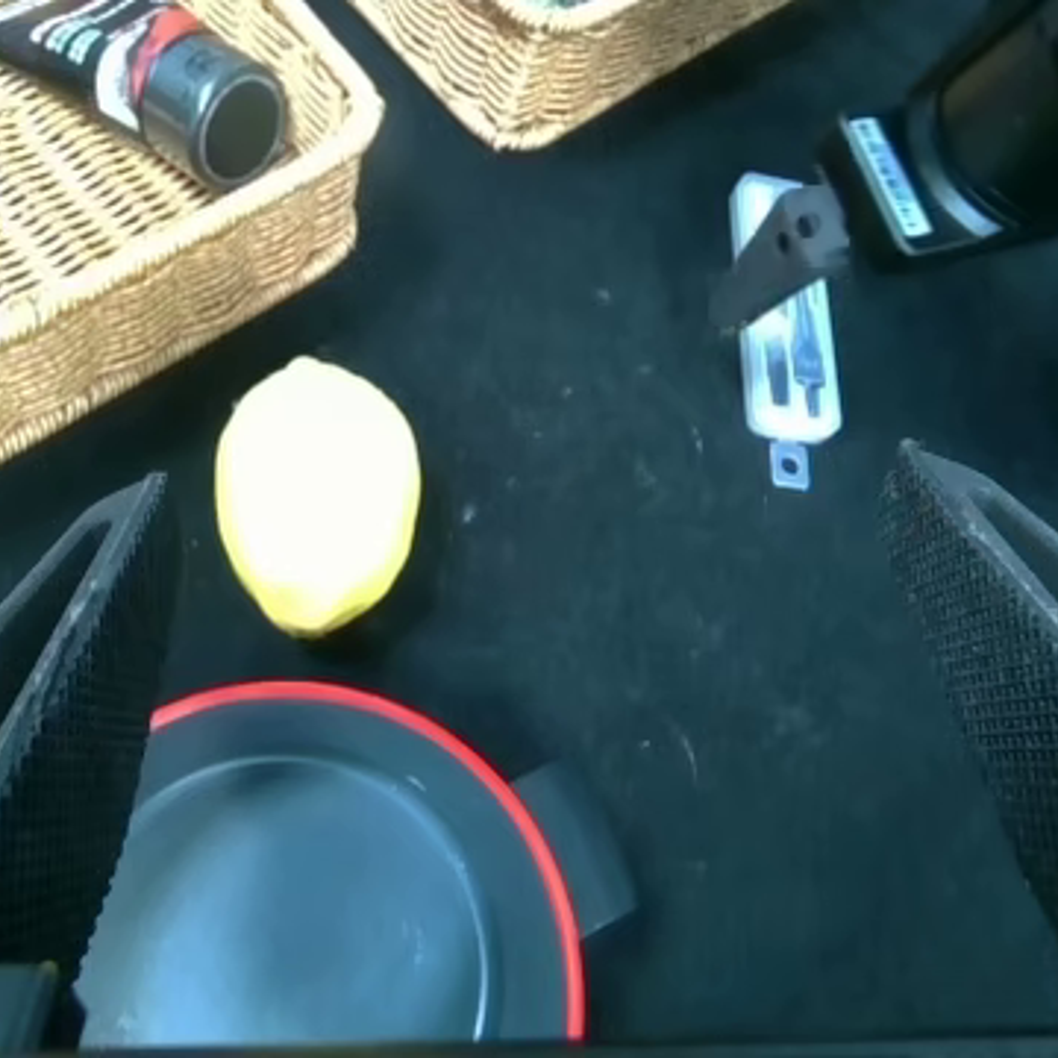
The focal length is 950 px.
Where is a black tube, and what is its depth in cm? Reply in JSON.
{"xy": [133, 66], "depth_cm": 33.1}
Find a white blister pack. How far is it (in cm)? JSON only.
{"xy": [789, 368], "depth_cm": 39.1}
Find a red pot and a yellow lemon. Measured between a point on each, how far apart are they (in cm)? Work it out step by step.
Red pot: at (310, 883), depth: about 28.7 cm
Yellow lemon: at (318, 495), depth: about 28.1 cm
Offset across the image: about 11.7 cm
Depth offset = 28.7 - 28.1 = 0.6 cm
Total distance = sqrt(offset across the image^2 + depth offset^2) = sqrt(11.7^2 + 0.6^2) = 11.7 cm
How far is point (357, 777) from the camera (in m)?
0.299
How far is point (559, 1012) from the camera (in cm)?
23.9
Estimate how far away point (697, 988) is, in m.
0.296
